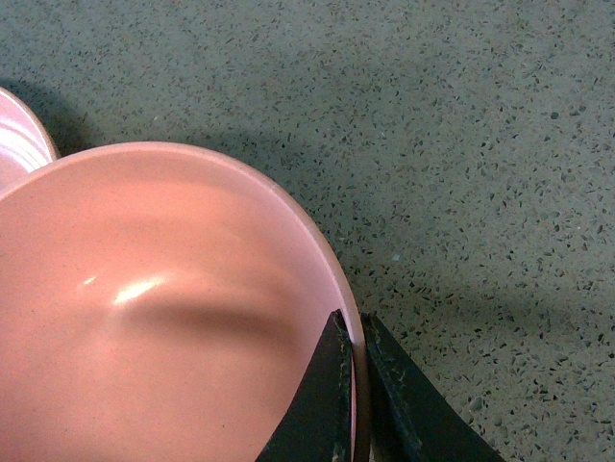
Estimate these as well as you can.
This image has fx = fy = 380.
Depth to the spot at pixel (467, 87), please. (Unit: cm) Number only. 17.4
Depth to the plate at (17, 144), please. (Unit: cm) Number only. 19.1
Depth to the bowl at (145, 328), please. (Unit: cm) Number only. 14.1
